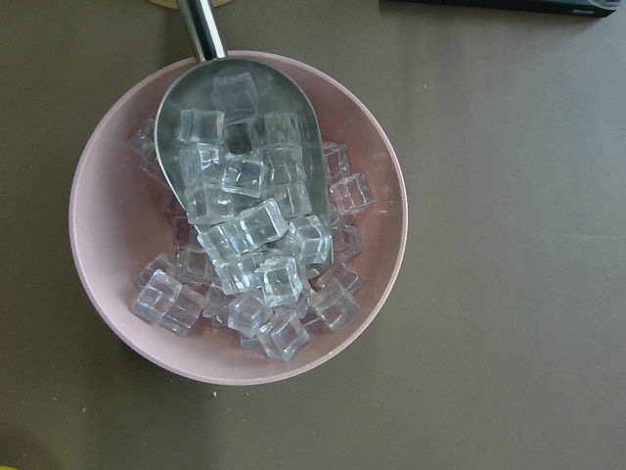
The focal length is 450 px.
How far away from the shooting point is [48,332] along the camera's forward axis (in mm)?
345

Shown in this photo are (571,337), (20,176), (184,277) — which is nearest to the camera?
(184,277)

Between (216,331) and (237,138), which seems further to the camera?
(216,331)

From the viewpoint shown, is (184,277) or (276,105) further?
(184,277)

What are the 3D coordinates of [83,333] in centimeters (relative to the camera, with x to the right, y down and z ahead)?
(-17.7, 7.7, 34.7)

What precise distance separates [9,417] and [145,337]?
0.162 metres

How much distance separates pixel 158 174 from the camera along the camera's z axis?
317 millimetres

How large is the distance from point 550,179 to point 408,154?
0.419ft

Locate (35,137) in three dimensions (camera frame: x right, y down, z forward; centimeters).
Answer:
(-21.9, -7.5, 35.4)

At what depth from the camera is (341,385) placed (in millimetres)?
363

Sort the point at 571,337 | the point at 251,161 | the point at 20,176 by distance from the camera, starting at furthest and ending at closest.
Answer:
the point at 571,337
the point at 20,176
the point at 251,161

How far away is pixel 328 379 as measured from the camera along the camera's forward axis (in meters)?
0.363

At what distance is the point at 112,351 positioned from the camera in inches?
13.70

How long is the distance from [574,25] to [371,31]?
7.39 inches

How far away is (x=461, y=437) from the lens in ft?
1.211

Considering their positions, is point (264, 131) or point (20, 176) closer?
point (264, 131)

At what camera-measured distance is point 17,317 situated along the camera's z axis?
343mm

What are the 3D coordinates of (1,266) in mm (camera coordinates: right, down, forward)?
(-239, 25, 345)

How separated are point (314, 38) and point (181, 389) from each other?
1.000 ft

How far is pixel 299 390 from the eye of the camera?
0.360 m

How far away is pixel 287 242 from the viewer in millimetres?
278

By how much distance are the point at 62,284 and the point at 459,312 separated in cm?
31.7

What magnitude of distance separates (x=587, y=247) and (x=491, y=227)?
8.8 cm
